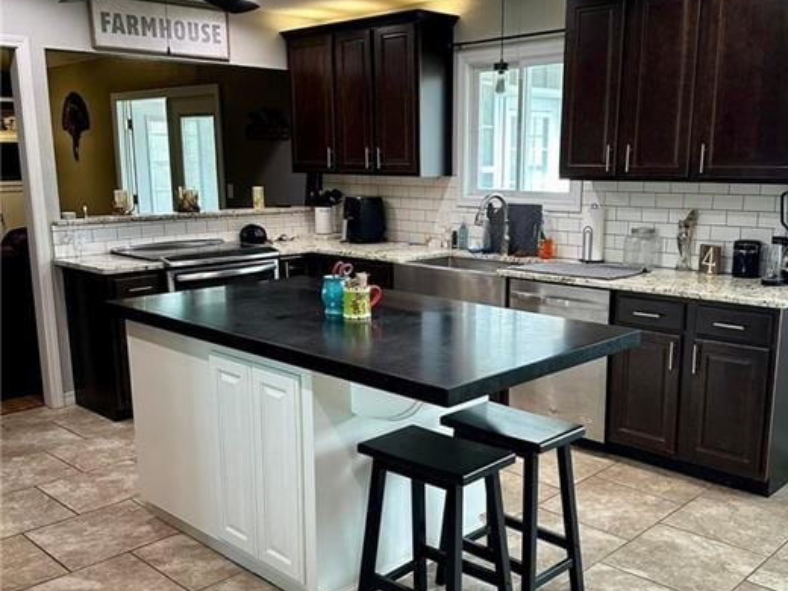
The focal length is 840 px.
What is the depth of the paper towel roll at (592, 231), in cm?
479.7
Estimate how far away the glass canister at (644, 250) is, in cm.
464.8
